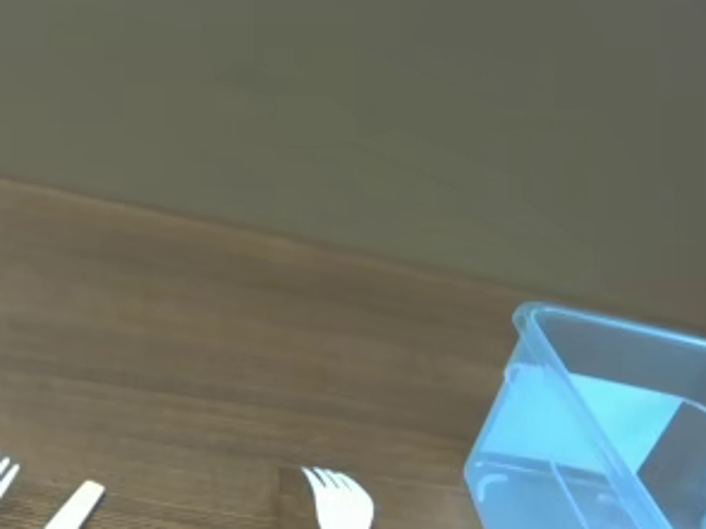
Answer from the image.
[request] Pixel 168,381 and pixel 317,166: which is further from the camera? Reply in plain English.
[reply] Of pixel 168,381 and pixel 317,166, the one with the larger depth is pixel 317,166.
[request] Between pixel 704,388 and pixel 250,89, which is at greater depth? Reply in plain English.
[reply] Out of pixel 704,388 and pixel 250,89, the one further from the camera is pixel 250,89.
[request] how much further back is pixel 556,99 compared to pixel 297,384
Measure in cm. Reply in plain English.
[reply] From the camera, pixel 556,99 is more distant than pixel 297,384 by 16.2cm.
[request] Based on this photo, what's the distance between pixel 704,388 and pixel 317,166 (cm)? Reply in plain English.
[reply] The vector from pixel 704,388 to pixel 317,166 has a length of 30.2cm.
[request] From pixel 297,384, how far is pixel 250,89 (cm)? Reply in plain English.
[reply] Pixel 250,89 lies at a distance from pixel 297,384 of about 23.1cm.
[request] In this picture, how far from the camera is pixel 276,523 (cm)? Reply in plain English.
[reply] Pixel 276,523 is at a depth of 34.5cm.
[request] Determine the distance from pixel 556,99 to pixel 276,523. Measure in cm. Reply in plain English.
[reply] Between pixel 556,99 and pixel 276,523, the distance is 39.8cm.
